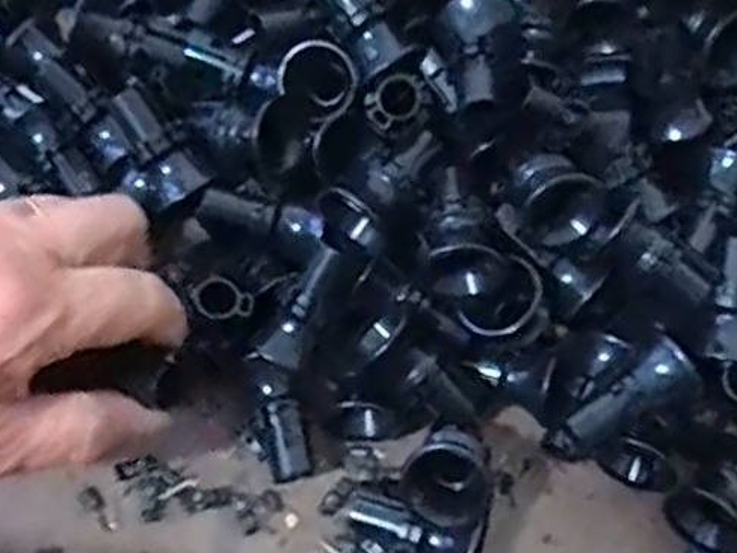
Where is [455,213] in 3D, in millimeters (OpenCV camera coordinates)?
(30, -22, 319)

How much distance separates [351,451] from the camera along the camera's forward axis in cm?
34.5

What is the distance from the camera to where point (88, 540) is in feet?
1.076

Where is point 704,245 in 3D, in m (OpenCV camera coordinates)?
(0.126, -0.012, 0.340)

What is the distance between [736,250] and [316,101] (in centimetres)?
17.1

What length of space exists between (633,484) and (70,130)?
0.258 m

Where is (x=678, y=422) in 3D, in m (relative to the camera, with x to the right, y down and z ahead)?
(0.113, 0.053, 0.333)

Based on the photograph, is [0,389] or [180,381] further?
[180,381]

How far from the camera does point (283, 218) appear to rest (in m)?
0.339

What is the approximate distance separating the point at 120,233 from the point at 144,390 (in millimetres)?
51

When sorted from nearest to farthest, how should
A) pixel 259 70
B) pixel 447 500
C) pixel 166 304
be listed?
pixel 166 304
pixel 447 500
pixel 259 70

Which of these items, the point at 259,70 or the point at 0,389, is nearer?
the point at 0,389

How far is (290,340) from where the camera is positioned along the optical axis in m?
0.334

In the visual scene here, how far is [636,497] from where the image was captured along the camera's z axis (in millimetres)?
336

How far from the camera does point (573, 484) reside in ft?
1.115

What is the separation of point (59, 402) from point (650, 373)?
193 mm

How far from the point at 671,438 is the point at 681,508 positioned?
0.025 metres

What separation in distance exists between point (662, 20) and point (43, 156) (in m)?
0.251

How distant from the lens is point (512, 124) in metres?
0.332

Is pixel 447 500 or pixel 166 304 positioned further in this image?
pixel 447 500

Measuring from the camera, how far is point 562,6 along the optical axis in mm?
350

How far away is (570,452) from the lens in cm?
33.4

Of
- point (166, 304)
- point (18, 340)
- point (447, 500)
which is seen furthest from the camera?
point (447, 500)
